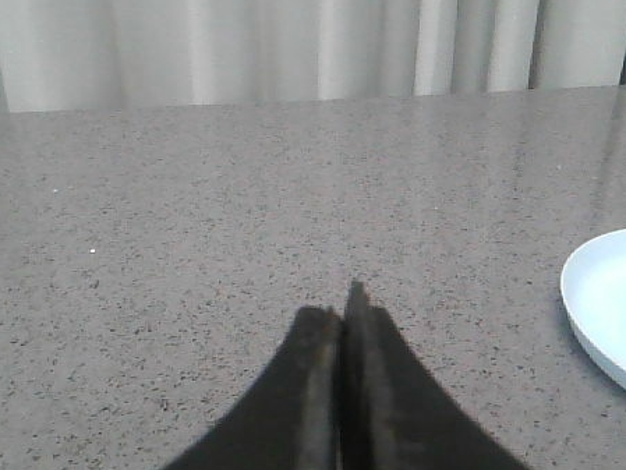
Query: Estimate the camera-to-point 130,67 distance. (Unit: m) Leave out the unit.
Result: 0.711
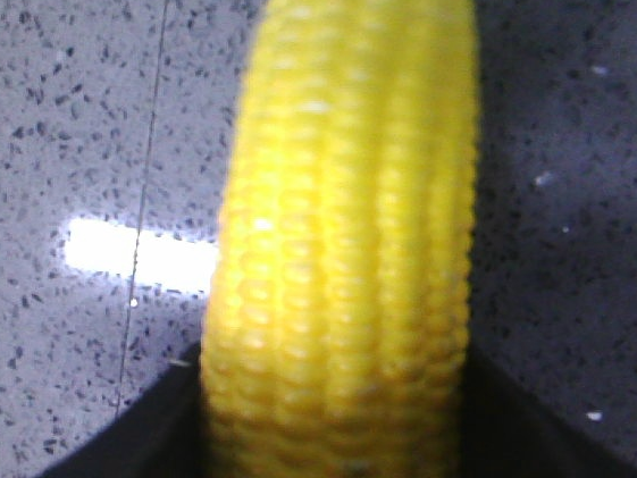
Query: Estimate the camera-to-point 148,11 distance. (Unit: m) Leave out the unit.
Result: 0.126
